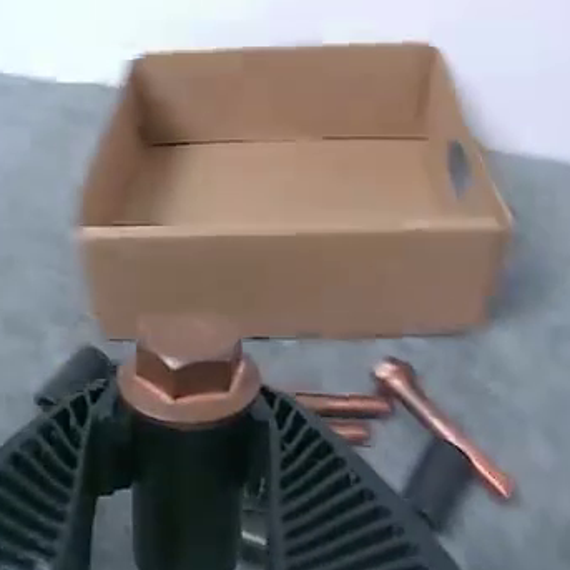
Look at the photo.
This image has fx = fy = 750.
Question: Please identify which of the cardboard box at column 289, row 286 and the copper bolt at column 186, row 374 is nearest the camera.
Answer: copper bolt

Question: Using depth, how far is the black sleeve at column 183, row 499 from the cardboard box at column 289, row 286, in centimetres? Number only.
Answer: 21.2

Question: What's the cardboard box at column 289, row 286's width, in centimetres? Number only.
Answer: 19.8

